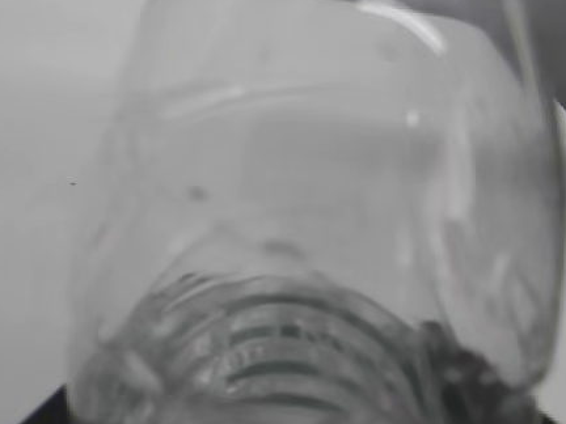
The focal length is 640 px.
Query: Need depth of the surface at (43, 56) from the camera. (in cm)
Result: 34.8 centimetres.
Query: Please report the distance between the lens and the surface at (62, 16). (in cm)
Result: 39.8 centimetres.
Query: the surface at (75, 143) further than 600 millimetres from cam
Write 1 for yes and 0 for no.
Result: 0
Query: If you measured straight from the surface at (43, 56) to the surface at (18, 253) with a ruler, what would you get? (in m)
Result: 0.170 metres.
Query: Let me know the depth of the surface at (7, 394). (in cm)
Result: 17.1 centimetres.
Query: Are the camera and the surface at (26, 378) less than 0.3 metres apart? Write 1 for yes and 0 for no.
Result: 1
